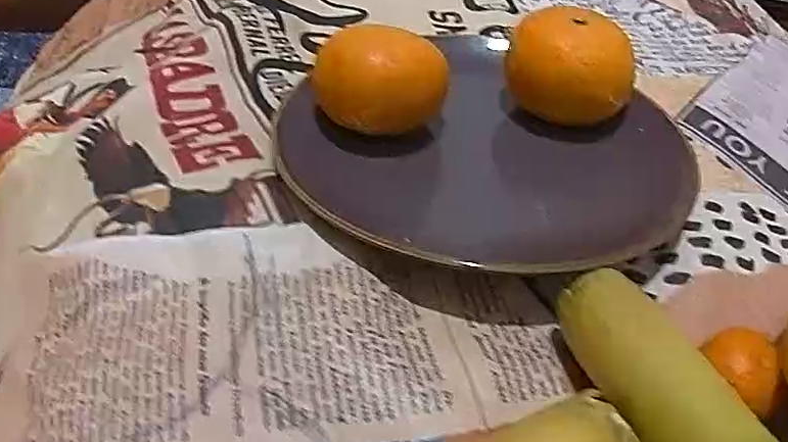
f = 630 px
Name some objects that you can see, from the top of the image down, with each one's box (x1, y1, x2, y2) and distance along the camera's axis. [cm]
- orange: [505, 6, 636, 127]; 27.4 cm
- small orange fruit: [310, 23, 450, 136]; 25.8 cm
- dark round plate: [275, 37, 699, 274]; 27.6 cm
- orange: [701, 327, 781, 420]; 19.4 cm

